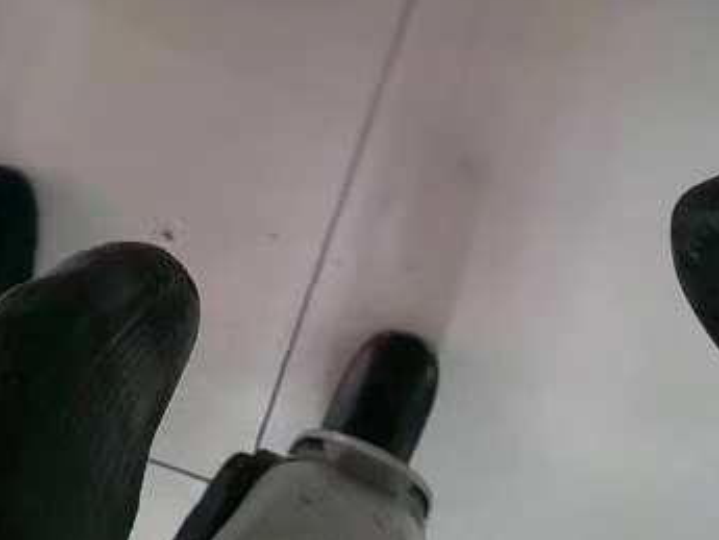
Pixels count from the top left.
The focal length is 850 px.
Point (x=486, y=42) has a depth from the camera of 0.64 metres.
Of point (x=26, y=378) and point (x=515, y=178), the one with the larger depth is point (x=515, y=178).
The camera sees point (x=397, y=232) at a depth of 0.63 metres.
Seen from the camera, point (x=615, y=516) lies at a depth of 0.64 metres.
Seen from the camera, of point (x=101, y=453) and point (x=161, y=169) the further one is point (x=161, y=169).
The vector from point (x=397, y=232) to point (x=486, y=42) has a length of 0.16 metres.
